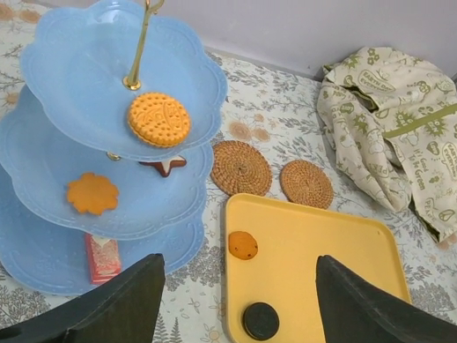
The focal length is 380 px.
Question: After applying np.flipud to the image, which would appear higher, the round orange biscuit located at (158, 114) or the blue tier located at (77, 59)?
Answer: the round orange biscuit

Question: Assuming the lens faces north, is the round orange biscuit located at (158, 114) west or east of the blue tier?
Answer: east

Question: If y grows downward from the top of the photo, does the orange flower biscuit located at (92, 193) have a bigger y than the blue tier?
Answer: yes

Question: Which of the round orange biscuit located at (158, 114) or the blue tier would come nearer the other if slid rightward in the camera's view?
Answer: the blue tier

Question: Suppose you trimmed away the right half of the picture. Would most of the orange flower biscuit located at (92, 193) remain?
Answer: yes

